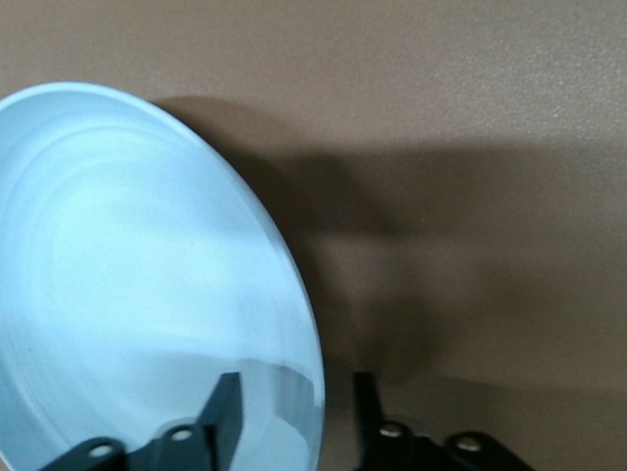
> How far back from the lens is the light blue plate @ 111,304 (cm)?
20.0 cm
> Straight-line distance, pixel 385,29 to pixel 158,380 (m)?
0.173 m
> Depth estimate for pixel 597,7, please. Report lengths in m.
0.114 m
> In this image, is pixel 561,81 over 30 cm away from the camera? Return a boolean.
false
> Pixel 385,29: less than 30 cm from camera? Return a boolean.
true
